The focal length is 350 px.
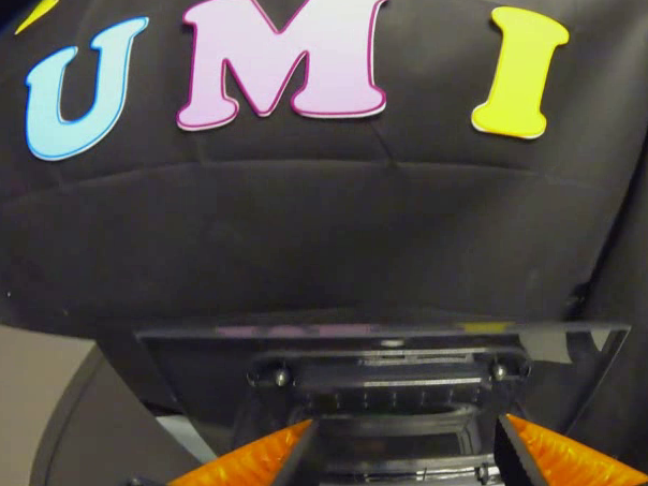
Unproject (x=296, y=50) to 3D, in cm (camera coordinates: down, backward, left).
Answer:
(-37.3, -51.5, 7.1)

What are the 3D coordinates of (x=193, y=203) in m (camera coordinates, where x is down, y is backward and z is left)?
(-0.093, -0.657, 0.259)

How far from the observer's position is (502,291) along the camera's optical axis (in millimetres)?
751

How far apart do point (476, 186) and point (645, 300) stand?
51.6 centimetres

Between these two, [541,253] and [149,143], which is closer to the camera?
[149,143]

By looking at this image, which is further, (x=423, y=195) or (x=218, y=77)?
(x=423, y=195)

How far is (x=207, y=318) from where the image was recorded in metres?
0.78

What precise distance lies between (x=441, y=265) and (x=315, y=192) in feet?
1.05

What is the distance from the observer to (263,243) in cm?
69.9

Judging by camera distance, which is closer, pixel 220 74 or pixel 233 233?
pixel 220 74

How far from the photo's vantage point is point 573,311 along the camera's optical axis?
787 millimetres

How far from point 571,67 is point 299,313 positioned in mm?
838

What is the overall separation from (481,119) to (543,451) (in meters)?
0.63

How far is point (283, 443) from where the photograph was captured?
0.395ft

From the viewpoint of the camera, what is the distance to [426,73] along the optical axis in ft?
1.73

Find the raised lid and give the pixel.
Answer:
[385,371]

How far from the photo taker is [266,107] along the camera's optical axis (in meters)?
0.57

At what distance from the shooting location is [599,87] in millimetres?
493
